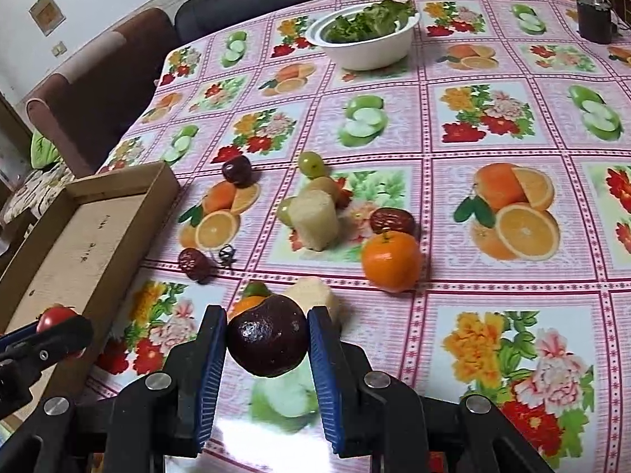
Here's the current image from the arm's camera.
(1) With the gripper opened to 3 inches, will the dark purple plum at (268,343) fit between the fingers? (Y/N)
Solution: Y
(2) How far does the dark purple plum at (268,343) lie from the point of view of this shot? Round it.
Solution: about 4 inches
